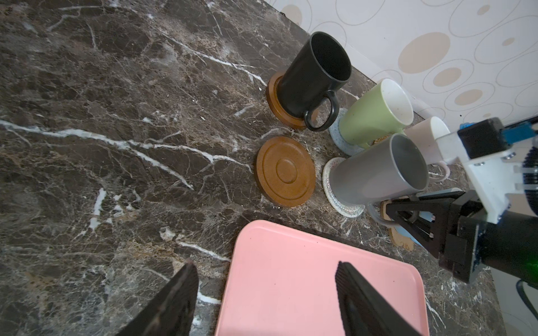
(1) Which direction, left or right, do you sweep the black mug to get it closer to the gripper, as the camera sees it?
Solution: left
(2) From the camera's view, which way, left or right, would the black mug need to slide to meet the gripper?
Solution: left
